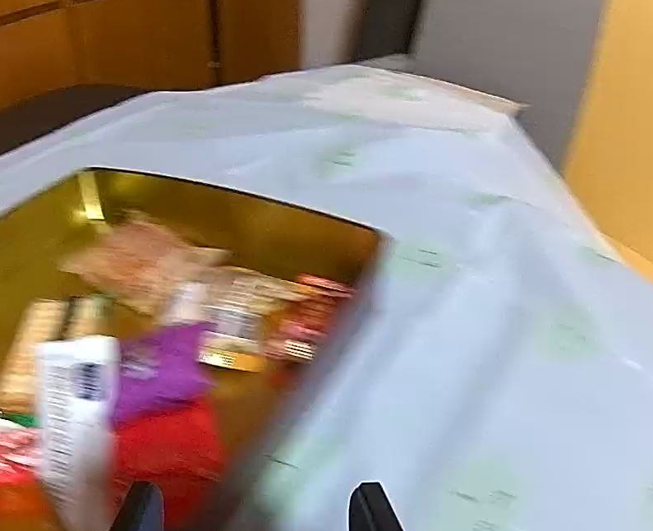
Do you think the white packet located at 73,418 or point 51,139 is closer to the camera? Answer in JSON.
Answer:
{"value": "white packet located at 73,418"}
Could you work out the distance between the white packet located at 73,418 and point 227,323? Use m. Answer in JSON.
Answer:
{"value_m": 0.097}
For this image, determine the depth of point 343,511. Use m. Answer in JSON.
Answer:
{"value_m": 0.216}
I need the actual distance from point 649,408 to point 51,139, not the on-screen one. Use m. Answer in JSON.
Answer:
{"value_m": 0.722}
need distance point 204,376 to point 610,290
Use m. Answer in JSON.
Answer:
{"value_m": 0.349}
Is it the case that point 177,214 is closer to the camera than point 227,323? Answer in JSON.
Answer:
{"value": false}
